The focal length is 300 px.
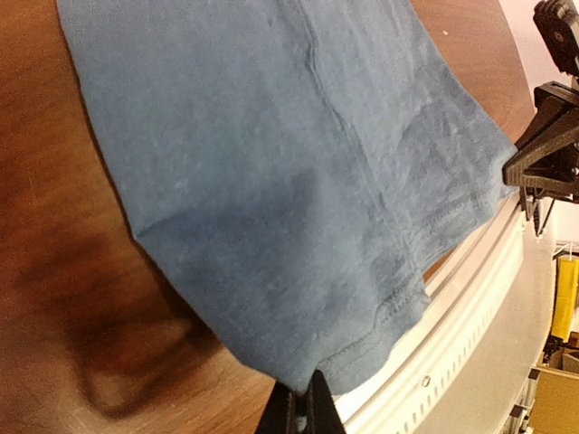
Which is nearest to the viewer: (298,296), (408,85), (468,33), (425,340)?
(298,296)

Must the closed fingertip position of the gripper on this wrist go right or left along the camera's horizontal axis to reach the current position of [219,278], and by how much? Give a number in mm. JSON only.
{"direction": "left", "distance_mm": 30}

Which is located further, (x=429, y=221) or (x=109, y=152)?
(x=429, y=221)

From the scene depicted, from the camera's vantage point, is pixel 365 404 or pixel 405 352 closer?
pixel 365 404

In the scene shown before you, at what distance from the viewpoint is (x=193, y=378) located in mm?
117

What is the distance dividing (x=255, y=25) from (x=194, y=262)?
0.364 feet

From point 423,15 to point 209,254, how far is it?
26.6 centimetres

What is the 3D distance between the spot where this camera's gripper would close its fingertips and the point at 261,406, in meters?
0.061

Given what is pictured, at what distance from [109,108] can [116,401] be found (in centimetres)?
11.7

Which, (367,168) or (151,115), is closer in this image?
(151,115)

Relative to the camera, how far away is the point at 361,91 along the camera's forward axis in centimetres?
16.1

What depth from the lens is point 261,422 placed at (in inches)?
2.48

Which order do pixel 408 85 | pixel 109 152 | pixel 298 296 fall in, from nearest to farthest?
1. pixel 109 152
2. pixel 298 296
3. pixel 408 85

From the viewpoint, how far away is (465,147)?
183 millimetres

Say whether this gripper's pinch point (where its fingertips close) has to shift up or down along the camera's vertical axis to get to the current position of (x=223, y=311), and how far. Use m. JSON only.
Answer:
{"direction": "up", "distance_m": 0.022}

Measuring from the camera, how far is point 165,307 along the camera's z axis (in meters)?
0.111

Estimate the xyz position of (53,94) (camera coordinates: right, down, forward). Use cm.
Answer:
(-9.1, -4.9, 8.2)

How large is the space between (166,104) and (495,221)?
0.329m

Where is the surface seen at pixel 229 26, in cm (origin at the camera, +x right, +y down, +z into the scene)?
(-3.1, -9.0, 11.5)

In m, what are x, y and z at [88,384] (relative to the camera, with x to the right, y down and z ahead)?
(-0.084, 0.064, 0.091)

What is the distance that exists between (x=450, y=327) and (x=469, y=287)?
0.046 metres

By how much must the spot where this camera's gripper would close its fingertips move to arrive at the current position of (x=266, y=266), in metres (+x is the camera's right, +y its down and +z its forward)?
(-0.013, -0.037, 0.025)

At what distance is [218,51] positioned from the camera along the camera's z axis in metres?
0.114

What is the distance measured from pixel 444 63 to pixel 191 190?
215 mm

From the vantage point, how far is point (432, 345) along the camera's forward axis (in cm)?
21.7

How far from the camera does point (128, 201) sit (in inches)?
3.94

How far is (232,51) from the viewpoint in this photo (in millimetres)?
118
